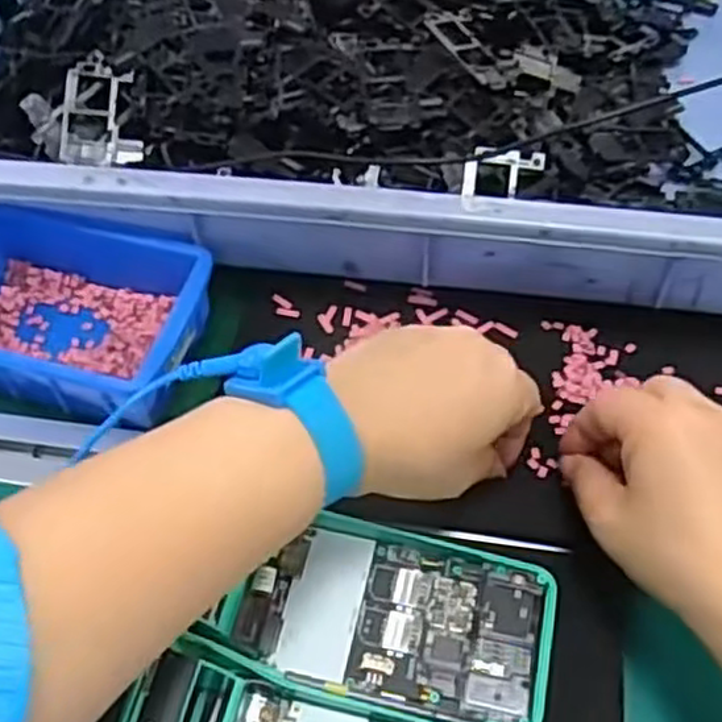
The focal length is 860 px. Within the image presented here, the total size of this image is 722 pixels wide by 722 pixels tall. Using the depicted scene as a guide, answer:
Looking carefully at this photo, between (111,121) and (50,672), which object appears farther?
(111,121)

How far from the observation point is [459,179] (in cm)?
48.5

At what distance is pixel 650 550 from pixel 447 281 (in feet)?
0.633

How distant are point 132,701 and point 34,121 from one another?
1.101 ft

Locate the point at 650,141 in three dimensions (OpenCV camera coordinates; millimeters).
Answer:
(178, -136, 531)

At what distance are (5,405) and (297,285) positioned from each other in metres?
0.183

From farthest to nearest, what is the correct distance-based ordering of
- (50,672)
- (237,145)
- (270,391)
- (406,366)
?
(237,145) > (406,366) > (270,391) > (50,672)

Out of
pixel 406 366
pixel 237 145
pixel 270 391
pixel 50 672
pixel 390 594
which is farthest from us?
pixel 237 145

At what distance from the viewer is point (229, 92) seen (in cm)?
49.4

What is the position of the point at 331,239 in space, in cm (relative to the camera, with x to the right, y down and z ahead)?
(-1.7, -6.8, 48.0)

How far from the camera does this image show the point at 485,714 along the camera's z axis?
1.150 ft

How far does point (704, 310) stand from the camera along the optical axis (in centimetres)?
46.8

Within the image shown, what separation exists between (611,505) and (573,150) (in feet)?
0.777

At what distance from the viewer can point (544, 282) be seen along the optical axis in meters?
0.475

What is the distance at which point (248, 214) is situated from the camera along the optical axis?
1.443 feet

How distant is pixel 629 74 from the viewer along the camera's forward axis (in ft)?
1.856

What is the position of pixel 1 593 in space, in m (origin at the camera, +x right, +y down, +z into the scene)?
(-0.094, 0.061, 0.224)

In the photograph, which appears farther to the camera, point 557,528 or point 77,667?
point 557,528

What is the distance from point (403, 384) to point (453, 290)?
0.544ft

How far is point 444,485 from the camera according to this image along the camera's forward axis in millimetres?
359

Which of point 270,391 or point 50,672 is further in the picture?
point 270,391

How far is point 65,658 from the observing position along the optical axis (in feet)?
0.817

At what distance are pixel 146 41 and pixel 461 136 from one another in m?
0.195
